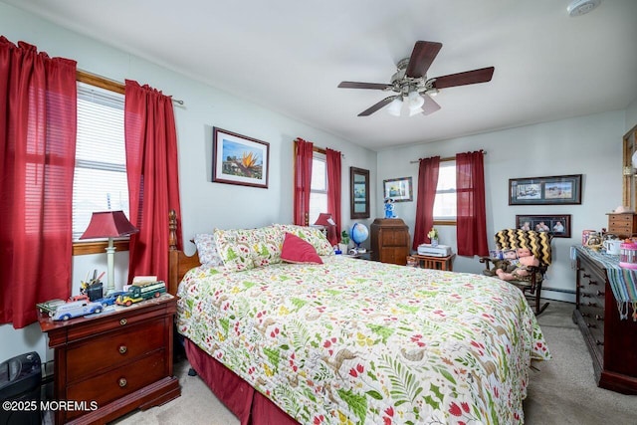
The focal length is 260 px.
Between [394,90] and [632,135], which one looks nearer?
[394,90]

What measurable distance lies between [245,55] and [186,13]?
537 mm

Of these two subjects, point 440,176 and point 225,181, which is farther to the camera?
point 440,176

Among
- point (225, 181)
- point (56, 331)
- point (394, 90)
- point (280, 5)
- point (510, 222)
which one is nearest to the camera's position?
point (56, 331)

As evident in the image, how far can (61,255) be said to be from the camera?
179 centimetres

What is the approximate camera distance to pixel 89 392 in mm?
1505

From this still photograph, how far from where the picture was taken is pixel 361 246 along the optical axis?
495 centimetres

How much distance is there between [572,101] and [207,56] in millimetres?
4013

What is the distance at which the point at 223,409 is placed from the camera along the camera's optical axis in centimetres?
173

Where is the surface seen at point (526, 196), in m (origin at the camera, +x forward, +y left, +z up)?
(3.95, -3.11, 0.24)

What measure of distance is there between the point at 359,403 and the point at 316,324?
0.35 m

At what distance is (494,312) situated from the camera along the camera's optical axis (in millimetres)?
1324

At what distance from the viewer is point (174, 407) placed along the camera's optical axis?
1.73 metres

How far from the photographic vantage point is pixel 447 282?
1879mm

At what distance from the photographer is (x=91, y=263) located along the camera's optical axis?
1983 millimetres

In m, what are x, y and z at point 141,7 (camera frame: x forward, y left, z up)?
(1.71, 1.15, 1.33)

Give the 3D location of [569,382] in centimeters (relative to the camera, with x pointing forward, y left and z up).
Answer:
(198, -189, -128)

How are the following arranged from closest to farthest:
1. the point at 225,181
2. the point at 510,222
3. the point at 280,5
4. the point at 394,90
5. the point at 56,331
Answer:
the point at 56,331 < the point at 280,5 < the point at 394,90 < the point at 225,181 < the point at 510,222

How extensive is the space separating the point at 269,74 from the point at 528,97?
2860 mm

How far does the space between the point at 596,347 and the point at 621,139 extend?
2.85 metres

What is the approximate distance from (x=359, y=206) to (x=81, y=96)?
4003 mm

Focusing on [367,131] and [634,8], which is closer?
[634,8]

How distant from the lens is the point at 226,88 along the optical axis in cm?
282
